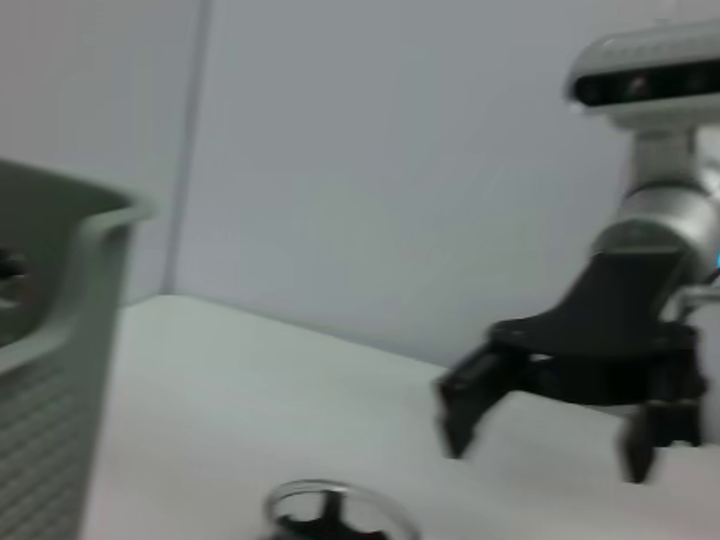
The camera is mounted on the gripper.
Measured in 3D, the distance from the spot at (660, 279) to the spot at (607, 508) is 26 cm.
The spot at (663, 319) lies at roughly 49 cm from the camera.
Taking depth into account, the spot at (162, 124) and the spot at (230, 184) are 9 cm apart.
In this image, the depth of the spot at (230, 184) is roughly 96 cm.
